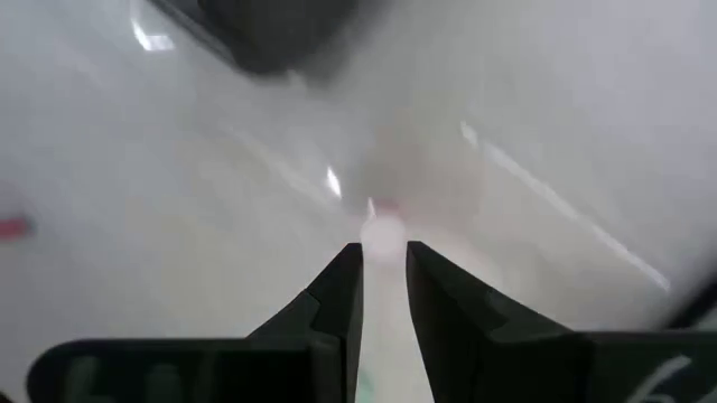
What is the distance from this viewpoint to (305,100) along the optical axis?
259mm

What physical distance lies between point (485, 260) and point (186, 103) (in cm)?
24.7

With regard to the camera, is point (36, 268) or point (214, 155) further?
point (36, 268)

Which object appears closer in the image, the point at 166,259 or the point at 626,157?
the point at 626,157

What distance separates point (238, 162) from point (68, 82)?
0.510 ft

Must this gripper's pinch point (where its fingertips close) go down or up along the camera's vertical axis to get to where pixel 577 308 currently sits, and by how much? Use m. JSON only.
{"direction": "down", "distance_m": 0.056}

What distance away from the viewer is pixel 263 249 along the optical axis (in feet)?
0.92

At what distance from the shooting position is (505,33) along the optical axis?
233mm

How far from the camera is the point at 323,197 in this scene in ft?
0.88

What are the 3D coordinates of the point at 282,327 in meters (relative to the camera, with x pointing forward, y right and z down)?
(0.062, -0.012, 0.021)

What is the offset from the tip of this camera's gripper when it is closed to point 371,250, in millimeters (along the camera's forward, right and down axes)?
(158, 1, 17)

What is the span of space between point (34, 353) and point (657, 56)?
53.9 cm

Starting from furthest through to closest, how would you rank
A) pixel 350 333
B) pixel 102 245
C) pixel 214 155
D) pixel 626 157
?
pixel 102 245
pixel 214 155
pixel 626 157
pixel 350 333

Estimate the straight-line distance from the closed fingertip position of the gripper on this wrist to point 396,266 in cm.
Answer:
16.1

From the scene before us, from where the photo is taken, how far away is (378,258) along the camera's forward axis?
0.27 meters

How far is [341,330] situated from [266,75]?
0.24m

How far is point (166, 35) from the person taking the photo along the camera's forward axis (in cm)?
26.9

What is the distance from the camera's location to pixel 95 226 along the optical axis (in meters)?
0.30

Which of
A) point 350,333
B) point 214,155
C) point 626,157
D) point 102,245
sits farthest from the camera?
point 102,245

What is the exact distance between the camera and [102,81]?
11.14 inches

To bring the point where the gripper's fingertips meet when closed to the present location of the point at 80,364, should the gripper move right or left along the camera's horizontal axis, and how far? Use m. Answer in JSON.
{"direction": "left", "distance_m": 0.038}

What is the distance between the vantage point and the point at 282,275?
0.28 m

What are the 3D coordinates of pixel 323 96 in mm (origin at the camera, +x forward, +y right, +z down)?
(257, -23, -73)

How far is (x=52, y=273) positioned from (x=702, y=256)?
0.50m

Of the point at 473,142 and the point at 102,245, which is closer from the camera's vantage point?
the point at 473,142

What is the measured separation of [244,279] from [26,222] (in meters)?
0.20

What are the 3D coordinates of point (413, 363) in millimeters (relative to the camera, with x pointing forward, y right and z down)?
(275, 44, 122)
